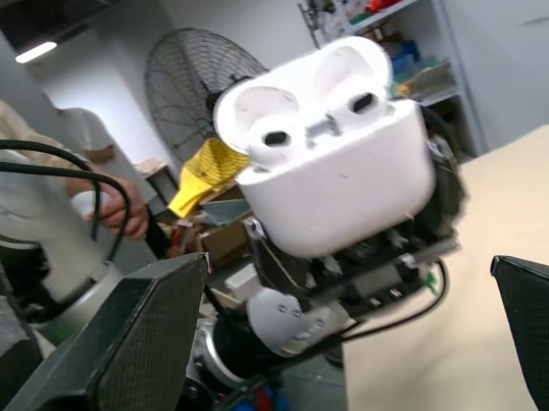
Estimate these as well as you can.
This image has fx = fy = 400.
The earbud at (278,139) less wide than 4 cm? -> yes
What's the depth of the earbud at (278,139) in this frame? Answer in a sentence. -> The depth is 10.7 cm.
